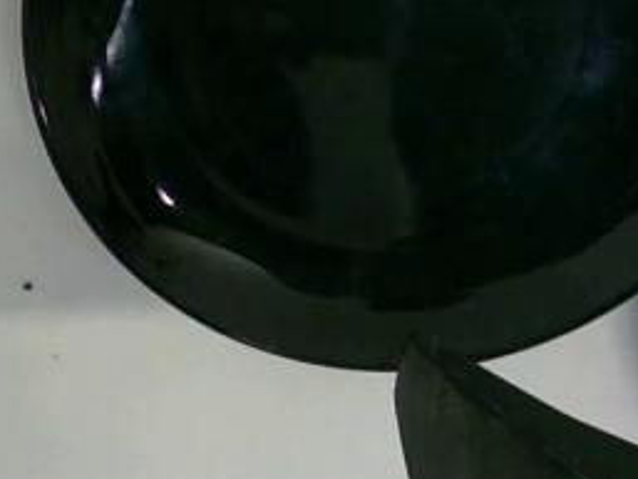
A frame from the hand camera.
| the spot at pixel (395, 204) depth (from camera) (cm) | 22.8 |
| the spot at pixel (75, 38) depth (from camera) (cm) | 20.7 |
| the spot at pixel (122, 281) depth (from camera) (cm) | 24.5 |
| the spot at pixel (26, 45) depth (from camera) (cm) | 20.6 |
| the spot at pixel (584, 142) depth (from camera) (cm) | 21.9 |
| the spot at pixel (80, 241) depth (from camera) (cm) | 23.9 |
